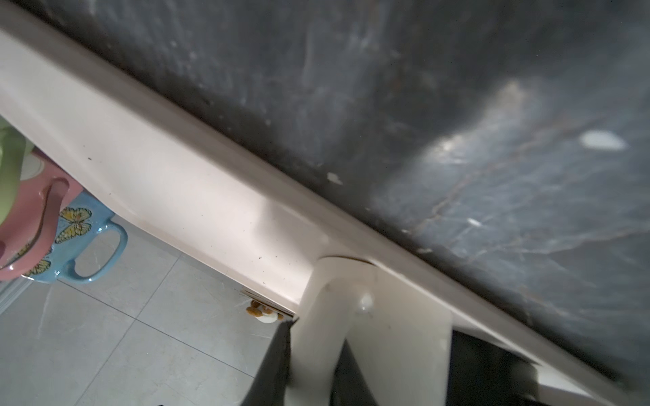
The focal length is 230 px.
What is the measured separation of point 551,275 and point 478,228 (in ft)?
0.10

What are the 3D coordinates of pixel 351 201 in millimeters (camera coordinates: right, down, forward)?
(14, -1, 86)

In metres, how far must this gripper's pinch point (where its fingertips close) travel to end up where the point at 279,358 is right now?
0.03

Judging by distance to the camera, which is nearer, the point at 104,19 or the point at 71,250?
the point at 104,19

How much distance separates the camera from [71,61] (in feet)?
0.23

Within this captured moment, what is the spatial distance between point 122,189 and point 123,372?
2.119 ft

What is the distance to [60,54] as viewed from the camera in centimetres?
6.9

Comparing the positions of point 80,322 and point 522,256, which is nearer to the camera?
point 522,256

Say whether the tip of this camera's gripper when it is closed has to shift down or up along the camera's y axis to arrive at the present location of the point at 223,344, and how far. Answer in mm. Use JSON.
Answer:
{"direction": "down", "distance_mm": 345}

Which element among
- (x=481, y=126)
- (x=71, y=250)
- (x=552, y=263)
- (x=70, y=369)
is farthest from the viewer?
(x=70, y=369)

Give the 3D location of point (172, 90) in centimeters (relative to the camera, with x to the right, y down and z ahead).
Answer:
(-4.8, -3.6, 7.8)

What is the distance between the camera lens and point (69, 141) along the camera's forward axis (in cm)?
16.9

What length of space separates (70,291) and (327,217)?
87.2cm

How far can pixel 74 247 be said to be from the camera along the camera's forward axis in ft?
0.99

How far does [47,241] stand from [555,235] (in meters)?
0.37

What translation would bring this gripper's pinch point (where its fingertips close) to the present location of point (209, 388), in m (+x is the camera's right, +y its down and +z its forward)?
(-0.291, 0.438, 0.547)

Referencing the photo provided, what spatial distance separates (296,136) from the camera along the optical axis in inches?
2.82

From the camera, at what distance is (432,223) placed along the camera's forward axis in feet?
0.25

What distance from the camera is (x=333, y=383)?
69 mm

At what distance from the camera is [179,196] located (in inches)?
6.44

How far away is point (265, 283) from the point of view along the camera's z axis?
29.8cm

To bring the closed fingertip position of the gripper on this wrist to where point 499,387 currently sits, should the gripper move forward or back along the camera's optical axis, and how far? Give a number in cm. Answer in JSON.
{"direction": "forward", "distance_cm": 3.2}

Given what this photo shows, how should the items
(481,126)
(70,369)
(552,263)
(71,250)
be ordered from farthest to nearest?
(70,369) → (71,250) → (552,263) → (481,126)

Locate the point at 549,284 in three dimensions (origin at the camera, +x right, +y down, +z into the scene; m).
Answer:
(0.080, 0.025, 0.076)

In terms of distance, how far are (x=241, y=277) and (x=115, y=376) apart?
590 mm

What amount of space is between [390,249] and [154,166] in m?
0.14

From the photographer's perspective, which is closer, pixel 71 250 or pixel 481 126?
pixel 481 126
